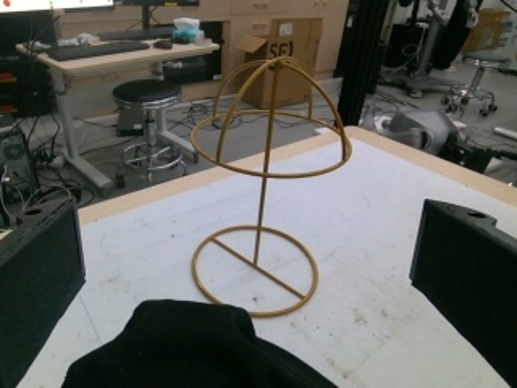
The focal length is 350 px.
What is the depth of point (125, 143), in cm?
223.5
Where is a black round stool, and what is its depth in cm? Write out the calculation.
Position in the image: (147, 94)
Edges: (144, 79), (151, 176)
Size in pixels = √((151 - 144)² + (176 - 79)²) = 97 px
True size ≈ 46.3 cm
Depth = focal length × true size / size in pixels = 350 × 46.3 / 97 = 167.1 cm
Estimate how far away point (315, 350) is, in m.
0.355
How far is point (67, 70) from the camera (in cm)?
131.4
